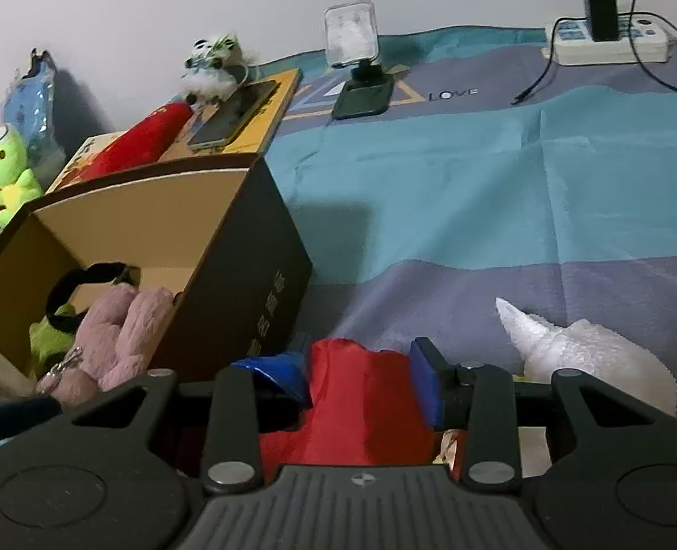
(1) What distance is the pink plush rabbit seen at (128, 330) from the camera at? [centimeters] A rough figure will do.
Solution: 31
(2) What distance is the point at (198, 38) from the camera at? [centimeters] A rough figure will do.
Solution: 62
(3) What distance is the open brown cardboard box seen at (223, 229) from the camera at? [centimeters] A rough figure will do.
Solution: 24
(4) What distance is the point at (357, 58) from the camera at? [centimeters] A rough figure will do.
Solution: 48
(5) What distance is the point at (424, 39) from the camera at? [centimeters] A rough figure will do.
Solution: 55
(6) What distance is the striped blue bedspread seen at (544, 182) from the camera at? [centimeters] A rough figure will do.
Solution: 33
